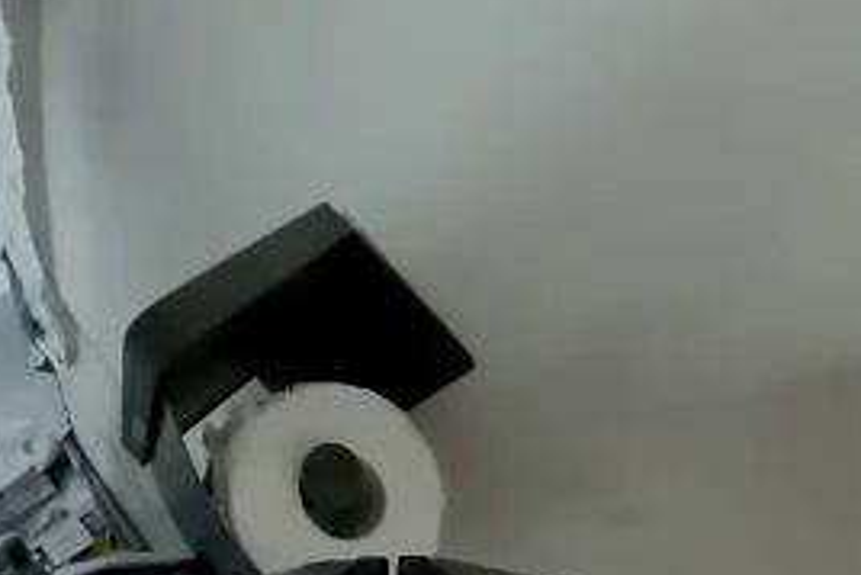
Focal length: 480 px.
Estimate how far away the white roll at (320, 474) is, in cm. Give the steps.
Real size: about 8.9 cm
Edges: (220, 485), (434, 463)
Size in the image = sqrt((434 - 220)^2 + (485 - 463)^2) = 215 px
Depth = focal length * real size / size in the image = 480 * 8.9 / 215 = 19.9 cm
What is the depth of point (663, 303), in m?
0.141
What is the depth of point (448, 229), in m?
0.180
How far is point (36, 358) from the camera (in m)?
1.442
